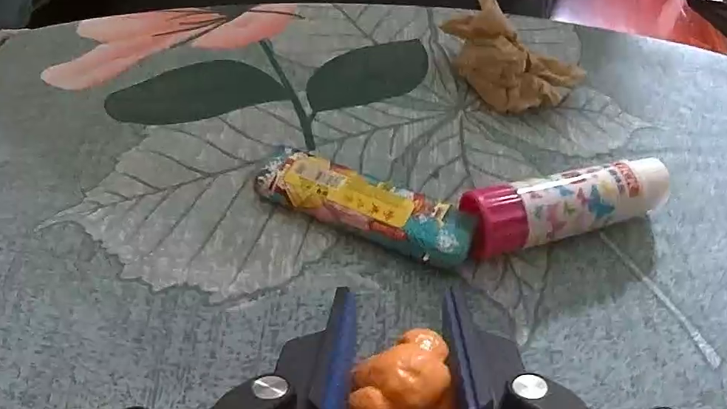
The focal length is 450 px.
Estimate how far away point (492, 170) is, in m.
0.177
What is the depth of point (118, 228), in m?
0.146
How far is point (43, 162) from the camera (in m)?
0.163
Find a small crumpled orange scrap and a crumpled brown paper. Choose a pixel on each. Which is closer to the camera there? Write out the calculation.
Small crumpled orange scrap: at (400, 386), depth ≈ 8.6 cm
Crumpled brown paper: at (510, 66), depth ≈ 18.9 cm
Compare the depths: 8.6 < 18.9
Closer: small crumpled orange scrap
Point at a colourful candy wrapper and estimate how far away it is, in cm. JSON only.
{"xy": [367, 208], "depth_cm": 14.8}
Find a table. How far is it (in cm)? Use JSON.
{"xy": [33, 306], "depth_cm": 12.1}
